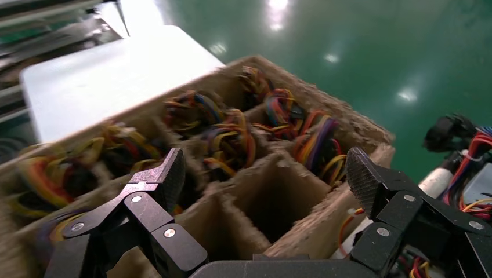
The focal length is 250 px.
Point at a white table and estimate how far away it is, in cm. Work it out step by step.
Location: (111, 75)
Edge pixels: (29, 108), (209, 52)
Size in the image = √((209 − 29)² + (108 − 52)²) = 189 px
True size ≈ 58.0 cm
Depth = focal length × true size ÷ size in the image = 250 × 58.0 ÷ 189 = 76.7 cm
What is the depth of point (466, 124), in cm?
32.7
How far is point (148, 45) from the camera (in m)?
0.95
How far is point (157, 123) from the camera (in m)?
0.35
